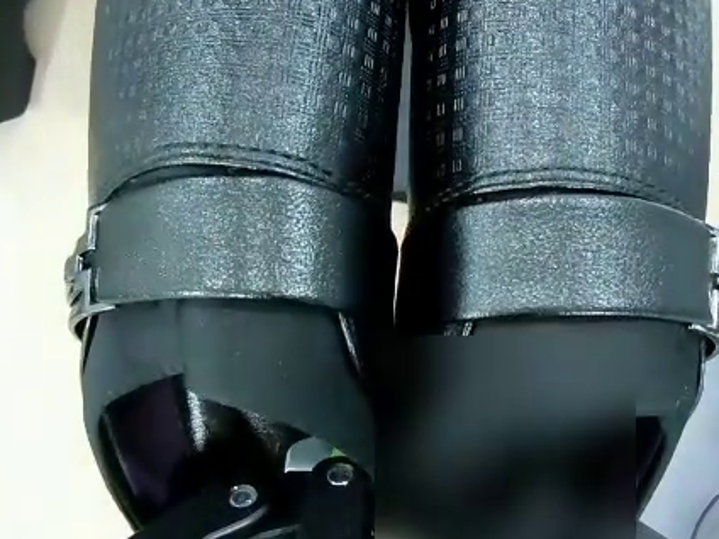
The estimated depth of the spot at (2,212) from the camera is 40.2 cm.
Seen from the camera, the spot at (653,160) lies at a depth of 10.3 cm.
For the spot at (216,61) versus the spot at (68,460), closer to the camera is the spot at (216,61).
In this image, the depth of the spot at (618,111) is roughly 10.2 cm.
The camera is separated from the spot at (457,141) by 11.3 cm.
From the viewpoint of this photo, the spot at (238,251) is 10.3 cm away.
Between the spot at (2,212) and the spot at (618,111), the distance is 43.4 cm.
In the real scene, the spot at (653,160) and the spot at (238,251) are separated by 7.7 cm, point to point.
